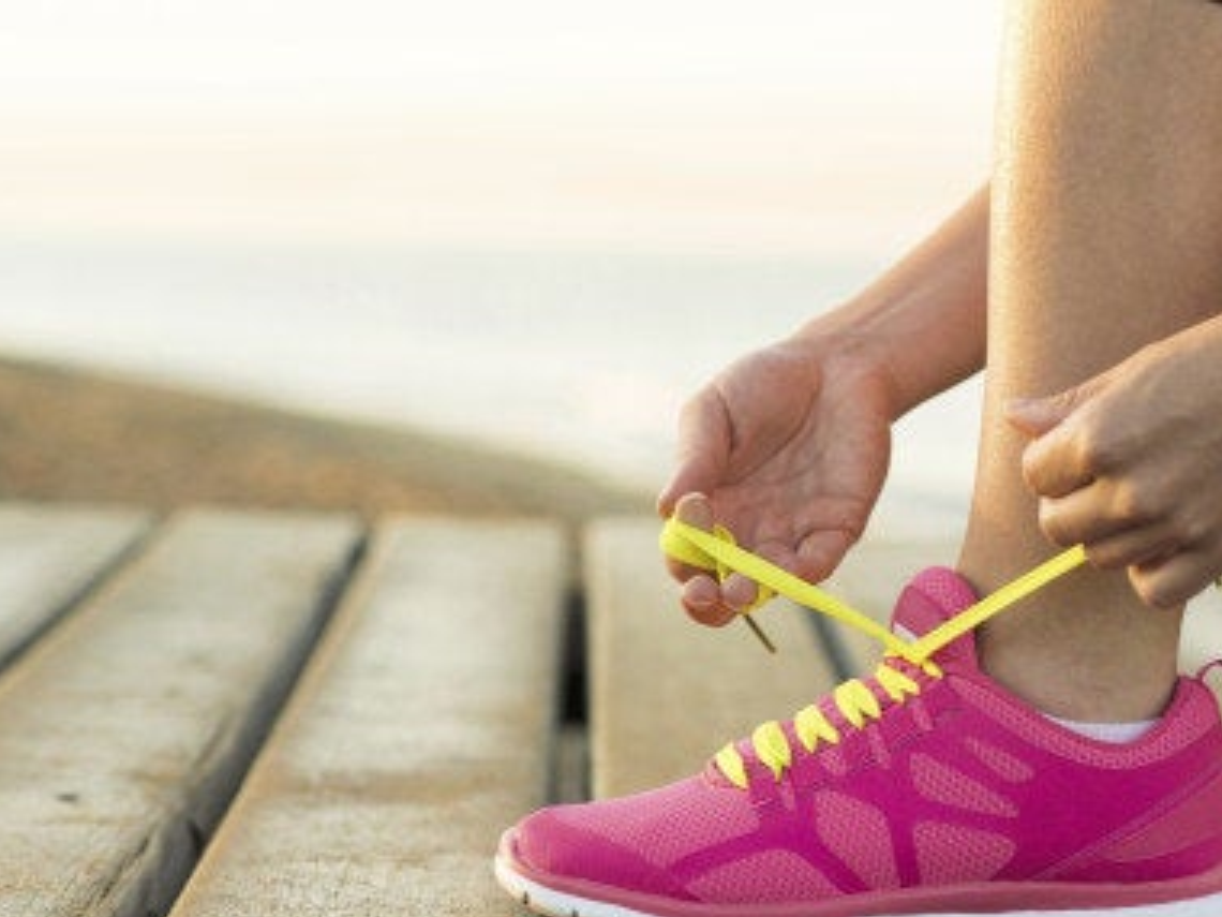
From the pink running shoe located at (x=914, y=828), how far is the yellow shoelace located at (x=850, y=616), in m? 0.08 meters
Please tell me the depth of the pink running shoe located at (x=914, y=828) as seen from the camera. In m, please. 1.51 meters
